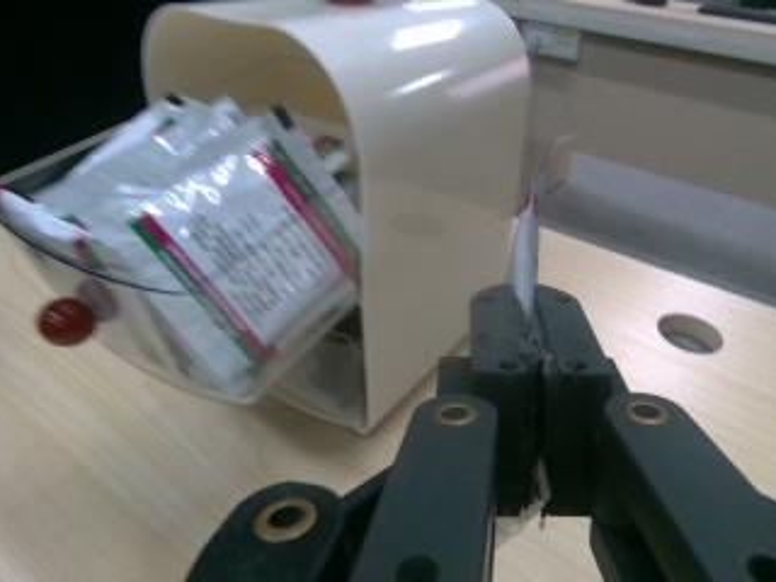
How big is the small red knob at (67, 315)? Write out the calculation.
Real span ≈ 1.6 cm
Endpoints: (67, 299), (67, 345)
Apparent span = 345 - 299 = 46 px
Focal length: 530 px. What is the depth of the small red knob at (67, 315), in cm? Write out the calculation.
Depth = focal length × real span / apparent span = 530 × 1.6 / 46 = 18.4 cm
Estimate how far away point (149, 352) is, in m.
0.186
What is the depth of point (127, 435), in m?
0.288
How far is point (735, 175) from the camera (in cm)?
138.7
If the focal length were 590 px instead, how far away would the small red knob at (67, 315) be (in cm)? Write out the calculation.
Depth = focal length × real span / apparent span = 590 × 1.6 / 46 = 20.5 cm
